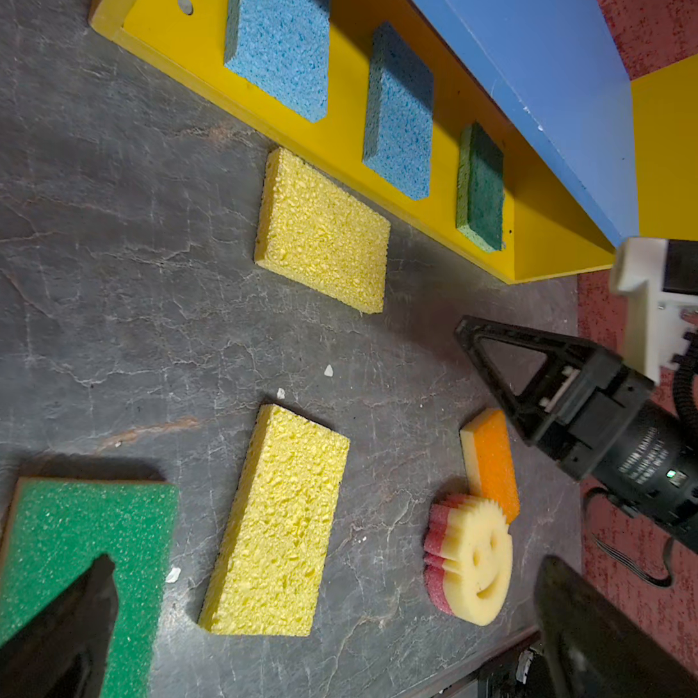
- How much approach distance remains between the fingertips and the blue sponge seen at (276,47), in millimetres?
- Approximately 266 millimetres.
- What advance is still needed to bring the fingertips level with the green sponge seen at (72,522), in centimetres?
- Approximately 7.3 centimetres.
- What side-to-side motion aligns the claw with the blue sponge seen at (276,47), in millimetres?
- 27 millimetres left.
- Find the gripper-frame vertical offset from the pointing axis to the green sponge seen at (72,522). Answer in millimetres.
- 62 millimetres down.
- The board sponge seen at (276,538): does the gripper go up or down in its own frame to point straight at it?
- Down.
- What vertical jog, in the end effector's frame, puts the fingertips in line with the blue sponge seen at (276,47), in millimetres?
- 119 millimetres up.
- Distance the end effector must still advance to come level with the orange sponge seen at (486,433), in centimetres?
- Approximately 30.2 centimetres.
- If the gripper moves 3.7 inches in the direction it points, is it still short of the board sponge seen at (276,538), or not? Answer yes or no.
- Yes.
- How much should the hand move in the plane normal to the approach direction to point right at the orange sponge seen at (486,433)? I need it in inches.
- 6.9 inches right / 8.0 inches down.
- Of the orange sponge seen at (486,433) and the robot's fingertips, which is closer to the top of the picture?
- The orange sponge seen at (486,433).
